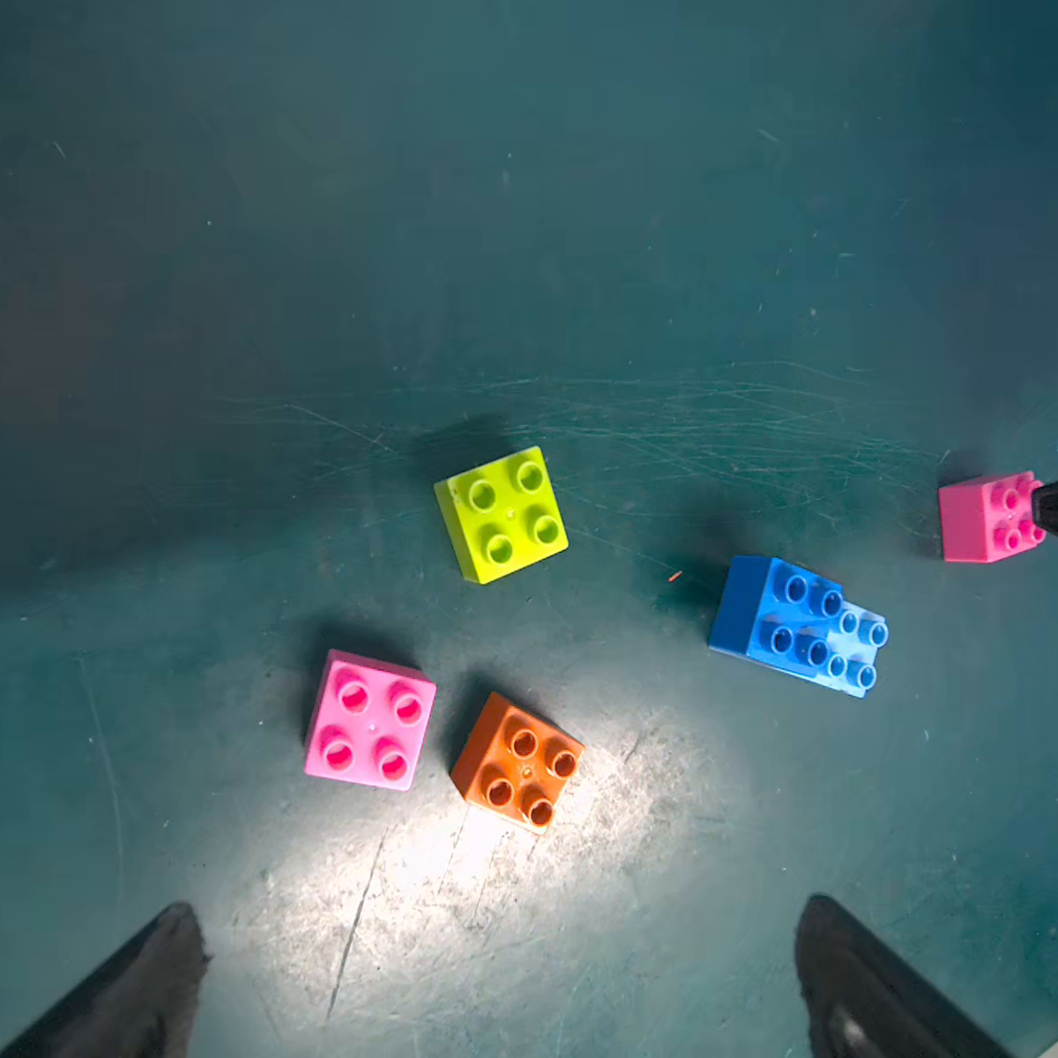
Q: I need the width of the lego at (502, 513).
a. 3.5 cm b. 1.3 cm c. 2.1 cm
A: a
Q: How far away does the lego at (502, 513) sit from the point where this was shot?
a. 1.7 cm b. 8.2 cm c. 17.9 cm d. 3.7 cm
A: c
